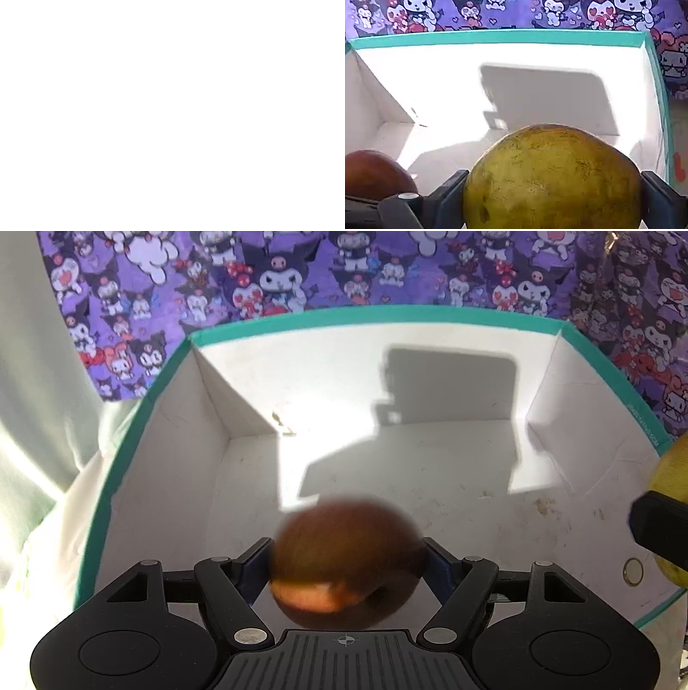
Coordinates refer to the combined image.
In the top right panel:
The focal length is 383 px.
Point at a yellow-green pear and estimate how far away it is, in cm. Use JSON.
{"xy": [551, 202], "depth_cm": 10.4}
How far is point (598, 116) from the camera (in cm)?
34.1
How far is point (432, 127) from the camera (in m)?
0.391
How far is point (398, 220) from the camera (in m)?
0.079
